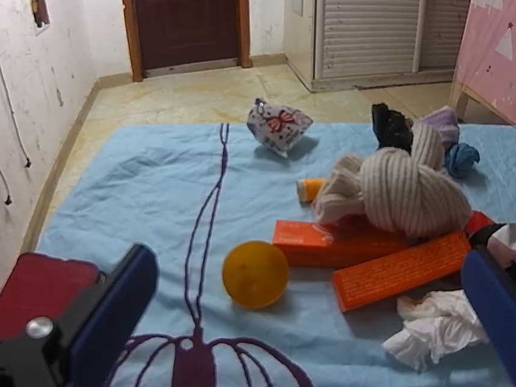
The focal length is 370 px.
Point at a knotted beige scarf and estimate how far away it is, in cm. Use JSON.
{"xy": [398, 192], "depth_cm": 22.0}
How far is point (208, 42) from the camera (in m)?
2.582
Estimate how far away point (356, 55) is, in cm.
230.1
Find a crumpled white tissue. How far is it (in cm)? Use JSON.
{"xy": [434, 326], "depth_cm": 18.0}
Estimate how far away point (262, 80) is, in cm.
252.0
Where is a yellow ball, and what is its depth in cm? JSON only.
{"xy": [255, 274], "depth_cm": 20.4}
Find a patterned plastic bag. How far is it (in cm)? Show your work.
Pixel: (276, 128)
Edges: (250, 110), (301, 140)
Size in pixels = √((301 − 250)² + (140 − 110)²) = 59 px
Physical size ≈ 5.8 cm
Distance = focal length × physical size / size in pixels = 370 × 5.8 / 59 = 36.4 cm
